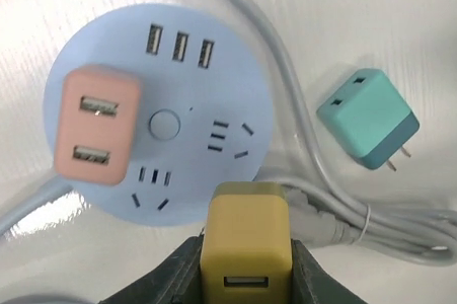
<question>Starting your eye at the yellow two-port USB plug at pixel (x=245, y=264) in the image and moving it to the round blue socket hub, does your gaze move left or right?
[1] left
[2] right</question>
<answer>[1] left</answer>
<question>Cropping away the half of the image without the teal plug at pixel (x=368, y=117), which half would be kept, left or right?
[1] left
[2] right</question>
<answer>[2] right</answer>
<question>Moving straight at a fixed speed, which of the yellow two-port USB plug at pixel (x=245, y=264) or the round blue socket hub would take the camera more seconds to touch?
[1] the yellow two-port USB plug
[2] the round blue socket hub</question>
<answer>[2] the round blue socket hub</answer>
<question>If this image were displayed normally, would the teal plug at pixel (x=368, y=117) show up on the left or right half?
[1] right
[2] left</question>
<answer>[1] right</answer>
<question>If the yellow two-port USB plug at pixel (x=245, y=264) tows the round blue socket hub behind it, which way is the pair heading in the image, right or left?
[1] left
[2] right</question>
<answer>[2] right</answer>
